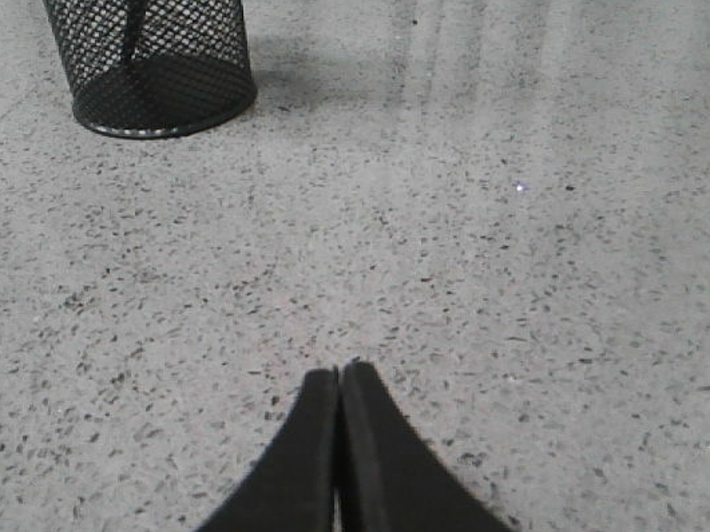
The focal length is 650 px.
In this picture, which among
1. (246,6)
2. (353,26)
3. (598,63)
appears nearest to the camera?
(598,63)

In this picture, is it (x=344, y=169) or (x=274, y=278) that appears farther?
(x=344, y=169)

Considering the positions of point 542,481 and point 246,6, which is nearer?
point 542,481

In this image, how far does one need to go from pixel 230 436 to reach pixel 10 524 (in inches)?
1.92

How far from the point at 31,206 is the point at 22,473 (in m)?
0.116

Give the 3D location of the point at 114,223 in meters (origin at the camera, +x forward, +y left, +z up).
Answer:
(0.225, 0.083, 0.015)

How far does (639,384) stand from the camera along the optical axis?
0.548 ft

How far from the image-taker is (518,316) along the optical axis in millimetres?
186

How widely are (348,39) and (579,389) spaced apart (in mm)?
247

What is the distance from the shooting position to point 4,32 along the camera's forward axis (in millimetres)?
368

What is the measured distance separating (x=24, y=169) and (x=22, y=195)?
0.067 ft

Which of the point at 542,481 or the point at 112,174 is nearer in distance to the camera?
the point at 542,481

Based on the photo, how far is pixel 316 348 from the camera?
0.179 m

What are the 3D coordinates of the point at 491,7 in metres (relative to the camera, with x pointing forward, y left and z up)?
(0.382, -0.080, 0.152)

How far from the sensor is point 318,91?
0.990 ft

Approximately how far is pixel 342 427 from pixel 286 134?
0.196 m

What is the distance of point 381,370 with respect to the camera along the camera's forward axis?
0.172 metres

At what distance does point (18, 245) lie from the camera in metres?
0.216

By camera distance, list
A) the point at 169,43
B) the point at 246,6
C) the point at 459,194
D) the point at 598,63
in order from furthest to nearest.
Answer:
the point at 246,6, the point at 598,63, the point at 169,43, the point at 459,194

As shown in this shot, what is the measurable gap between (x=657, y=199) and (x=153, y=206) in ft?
0.579

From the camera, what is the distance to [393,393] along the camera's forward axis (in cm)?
16.6

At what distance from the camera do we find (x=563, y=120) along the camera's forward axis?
0.274 m

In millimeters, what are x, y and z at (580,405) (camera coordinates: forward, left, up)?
(162, -55, -34)
